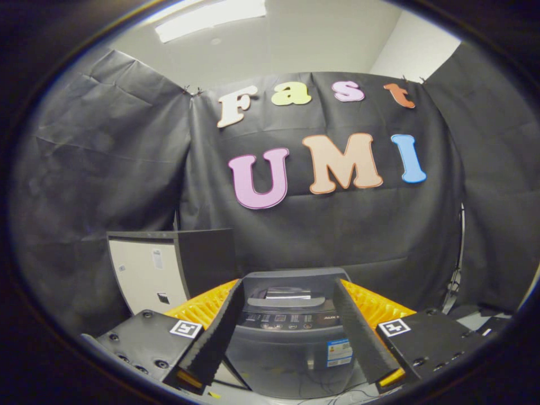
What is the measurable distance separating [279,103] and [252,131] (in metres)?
0.246

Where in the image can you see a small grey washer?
(288, 343)

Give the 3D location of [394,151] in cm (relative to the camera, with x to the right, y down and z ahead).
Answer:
(57.5, -28.7, 69.4)

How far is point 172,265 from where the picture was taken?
0.363 metres

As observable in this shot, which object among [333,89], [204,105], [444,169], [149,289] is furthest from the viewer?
[204,105]

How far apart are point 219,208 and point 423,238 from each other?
39.58 inches

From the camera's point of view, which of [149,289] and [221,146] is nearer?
[149,289]

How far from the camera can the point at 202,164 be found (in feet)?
3.131

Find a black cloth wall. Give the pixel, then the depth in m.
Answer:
[322, 231], 0.751 m

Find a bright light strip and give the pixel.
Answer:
[210,17]

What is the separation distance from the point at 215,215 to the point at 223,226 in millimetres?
80

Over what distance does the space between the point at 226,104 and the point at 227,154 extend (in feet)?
1.401

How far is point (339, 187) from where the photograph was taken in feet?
2.453

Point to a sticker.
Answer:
[340, 352]

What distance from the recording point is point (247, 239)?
0.845 m

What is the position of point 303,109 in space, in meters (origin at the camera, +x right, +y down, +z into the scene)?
(0.159, -0.560, 0.843)

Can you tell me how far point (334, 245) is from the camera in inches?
28.71

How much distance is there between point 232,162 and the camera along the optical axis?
0.907 metres

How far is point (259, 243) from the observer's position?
825mm

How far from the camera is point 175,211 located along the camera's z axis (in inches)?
38.93

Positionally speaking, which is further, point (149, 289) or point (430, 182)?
point (430, 182)
